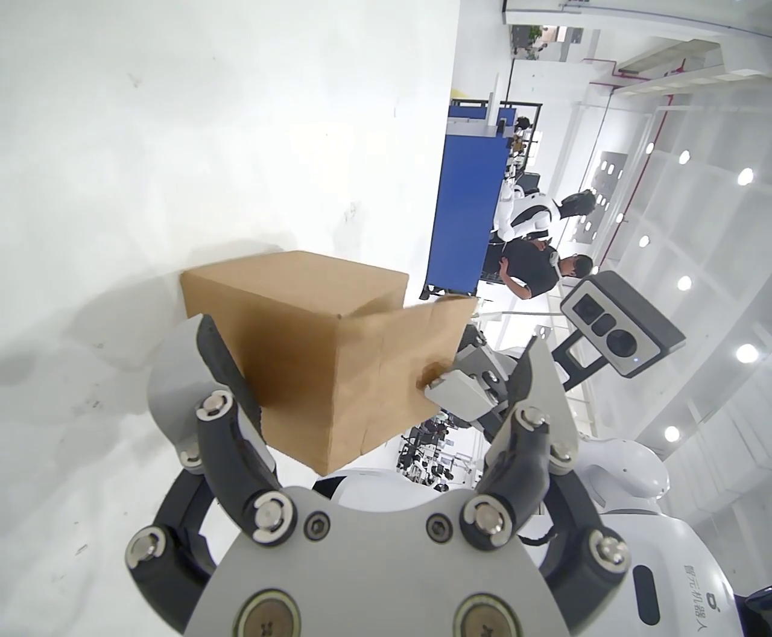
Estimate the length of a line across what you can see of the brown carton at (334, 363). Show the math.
Actual size ≈ 12.7 cm
Edge pixels: (187, 311), (423, 395)
Apparent size = √((423 − 187)² + (395 − 311)²) = 251 px
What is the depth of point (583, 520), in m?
0.069
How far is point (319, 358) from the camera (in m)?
0.103
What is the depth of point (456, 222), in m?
1.103
